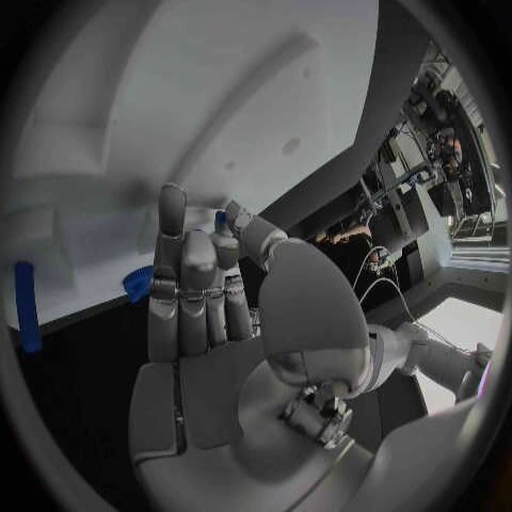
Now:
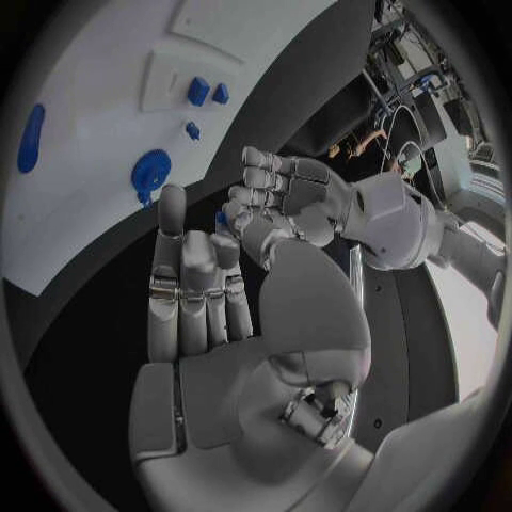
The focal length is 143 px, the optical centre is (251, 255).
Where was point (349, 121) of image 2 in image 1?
[338, 214]
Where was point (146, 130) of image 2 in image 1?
[141, 257]
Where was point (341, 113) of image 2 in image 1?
[332, 206]
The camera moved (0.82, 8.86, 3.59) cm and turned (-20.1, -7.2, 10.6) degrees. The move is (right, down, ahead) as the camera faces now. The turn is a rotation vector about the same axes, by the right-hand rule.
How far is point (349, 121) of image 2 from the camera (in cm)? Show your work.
Same point in image 1: (338, 214)
Lens distortion: too large to triangulate
Estimated depth ≈ 89.2 cm
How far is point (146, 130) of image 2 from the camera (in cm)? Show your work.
Same point in image 1: (141, 257)
Lens distortion: too large to triangulate
Estimated depth ≈ 11.4 cm
